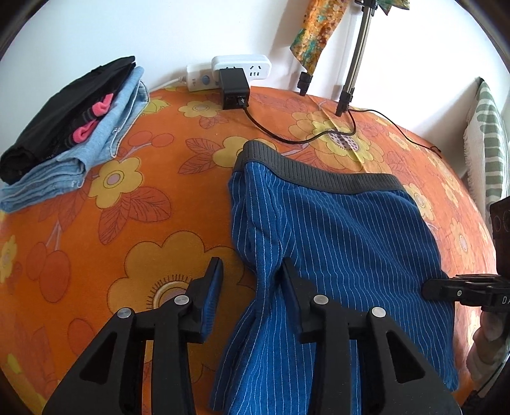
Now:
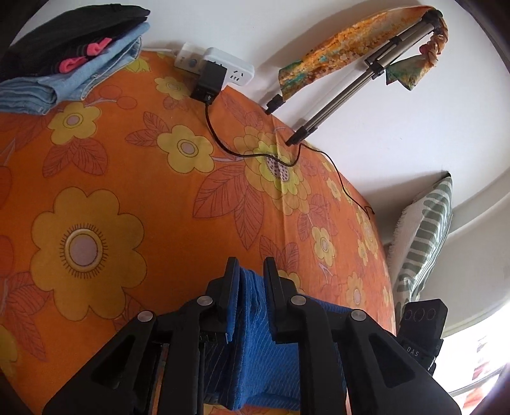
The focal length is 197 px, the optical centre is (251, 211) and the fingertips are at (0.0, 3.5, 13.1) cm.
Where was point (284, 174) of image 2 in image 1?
[352, 144]
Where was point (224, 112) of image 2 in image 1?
[264, 109]
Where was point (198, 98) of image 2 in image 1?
[232, 106]
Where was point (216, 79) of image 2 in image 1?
[239, 81]
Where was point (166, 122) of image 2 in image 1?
[213, 140]
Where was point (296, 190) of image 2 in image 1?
[371, 155]
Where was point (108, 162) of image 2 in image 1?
[171, 202]
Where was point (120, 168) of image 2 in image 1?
[187, 202]
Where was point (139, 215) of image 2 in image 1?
[229, 244]
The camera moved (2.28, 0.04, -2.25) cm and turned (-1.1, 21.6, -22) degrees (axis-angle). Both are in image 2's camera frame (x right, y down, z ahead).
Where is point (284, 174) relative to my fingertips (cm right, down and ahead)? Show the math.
Match in image 1: (352, 144)
Lens distortion: too large to triangulate
Estimated depth ≈ 31.8 cm
Right of the camera ≈ 5.5 cm
Down from the camera ≈ -6.2 cm
From the fingertips = (right, down, depth) - fingertips = (5.5, -6.2, 31.8) - (0.0, 3.5, 13.1) = (5.5, -9.7, 18.7) cm
Would closing now pinch that exact spot? no
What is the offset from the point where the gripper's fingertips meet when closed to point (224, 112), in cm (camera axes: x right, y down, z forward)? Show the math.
Match in image 1: (264, 109)
Lens distortion: too large to triangulate
Estimated depth ≈ 29.1 cm
Right of the camera ≈ -4.4 cm
Down from the camera ≈ -16.3 cm
From the fingertips = (right, down, depth) - fingertips = (-4.4, -16.3, 29.1) - (0.0, 3.5, 13.1) = (-4.4, -19.8, 16.0) cm
Would closing now pinch that exact spot? no
